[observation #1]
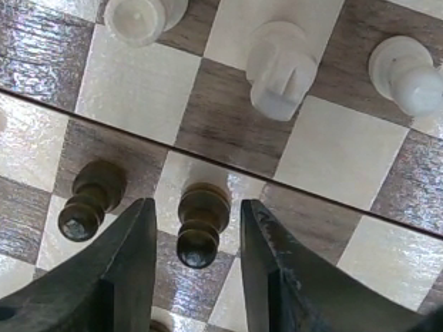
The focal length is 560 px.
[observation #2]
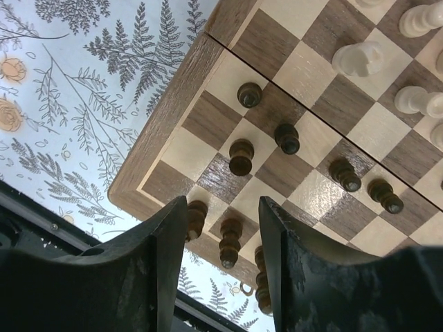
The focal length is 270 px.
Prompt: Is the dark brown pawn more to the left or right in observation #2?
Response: Right

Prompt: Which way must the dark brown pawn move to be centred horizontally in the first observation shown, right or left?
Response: Right

